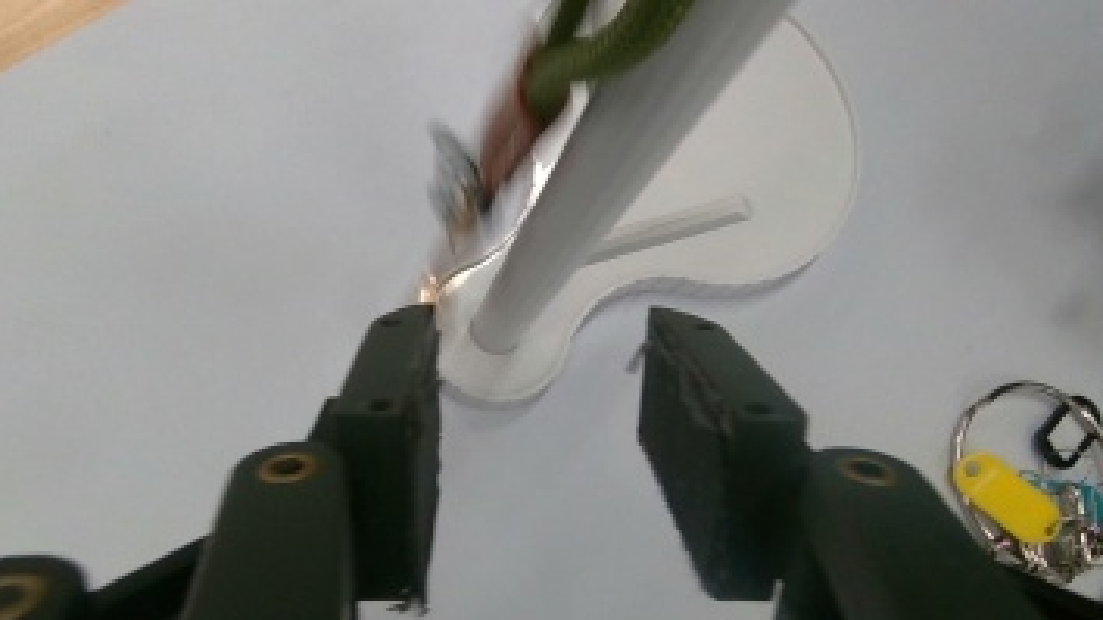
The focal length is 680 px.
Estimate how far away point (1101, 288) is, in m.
0.349
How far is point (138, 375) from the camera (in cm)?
23.9
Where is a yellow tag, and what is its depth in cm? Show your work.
Pixel: (1011, 500)
Opposite edges: (991, 519), (1021, 479)
Span in pixels = √((1021 − 991)² + (519 − 479)²) = 50 px
Actual span ≈ 2.2 cm
Depth = focal length × actual span / span in pixels = 680 × 2.2 / 50 = 29.9 cm
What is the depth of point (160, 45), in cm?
26.8
